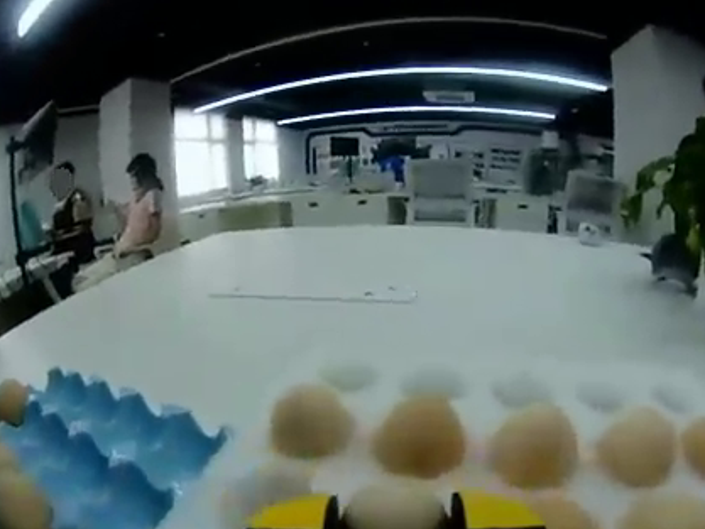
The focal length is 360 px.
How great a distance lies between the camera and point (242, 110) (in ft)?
19.76

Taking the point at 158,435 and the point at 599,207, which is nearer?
the point at 158,435

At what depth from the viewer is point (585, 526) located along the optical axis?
7.5 centimetres

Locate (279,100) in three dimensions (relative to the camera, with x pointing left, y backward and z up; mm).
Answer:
(1391, -6012, 3076)

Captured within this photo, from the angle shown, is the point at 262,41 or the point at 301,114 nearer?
the point at 262,41

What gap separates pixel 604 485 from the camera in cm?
9.6

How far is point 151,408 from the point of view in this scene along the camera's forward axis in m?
0.19

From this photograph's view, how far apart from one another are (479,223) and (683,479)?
8.636ft

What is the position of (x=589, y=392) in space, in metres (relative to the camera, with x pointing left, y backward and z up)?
(-0.138, -0.164, -0.071)

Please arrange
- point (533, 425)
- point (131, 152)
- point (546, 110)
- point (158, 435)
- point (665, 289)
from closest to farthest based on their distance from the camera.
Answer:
point (533, 425) → point (158, 435) → point (665, 289) → point (131, 152) → point (546, 110)

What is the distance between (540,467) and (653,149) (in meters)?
3.23

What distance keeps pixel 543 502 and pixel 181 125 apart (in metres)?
6.16

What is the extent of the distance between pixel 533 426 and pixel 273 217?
12.136 ft

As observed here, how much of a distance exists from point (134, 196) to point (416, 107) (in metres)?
5.12

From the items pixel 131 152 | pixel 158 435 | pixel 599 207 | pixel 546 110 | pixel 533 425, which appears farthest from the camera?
pixel 546 110

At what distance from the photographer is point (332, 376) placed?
0.712 ft

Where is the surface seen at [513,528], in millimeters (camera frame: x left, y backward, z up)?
(-38, -62, -63)

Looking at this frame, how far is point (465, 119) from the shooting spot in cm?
591.0

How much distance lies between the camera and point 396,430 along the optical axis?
13.9 cm

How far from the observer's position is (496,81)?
5.04 meters

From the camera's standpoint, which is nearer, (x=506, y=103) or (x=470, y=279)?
(x=470, y=279)

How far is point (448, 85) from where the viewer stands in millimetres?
5506

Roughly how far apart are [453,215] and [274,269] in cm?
205.0
